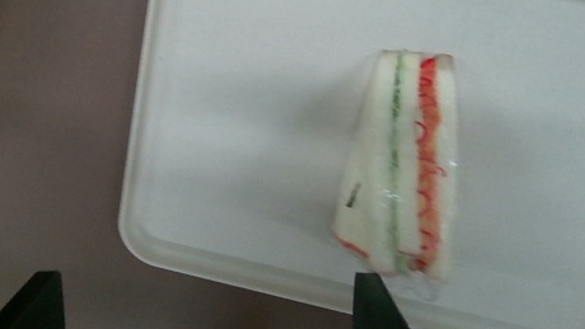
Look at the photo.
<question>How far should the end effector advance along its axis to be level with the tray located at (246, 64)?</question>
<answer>19.2 centimetres.</answer>
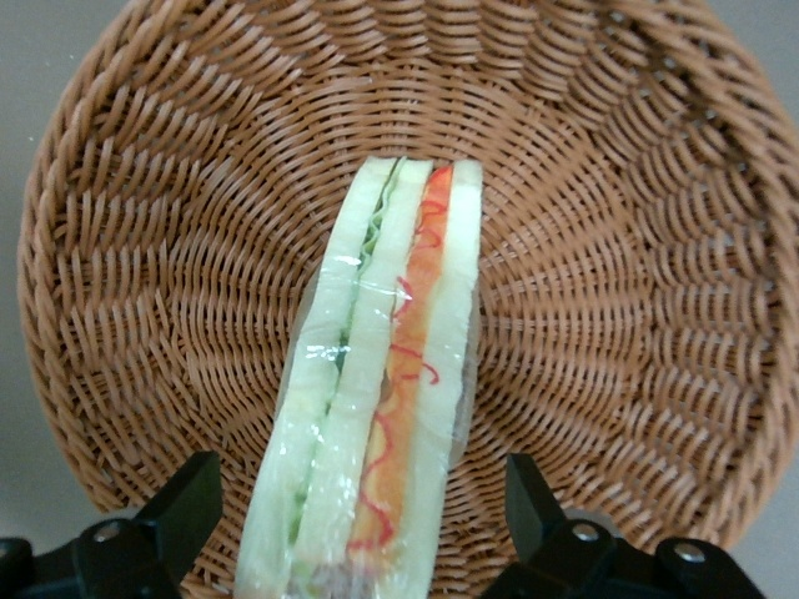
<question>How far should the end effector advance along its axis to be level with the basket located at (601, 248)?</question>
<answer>5.2 centimetres.</answer>
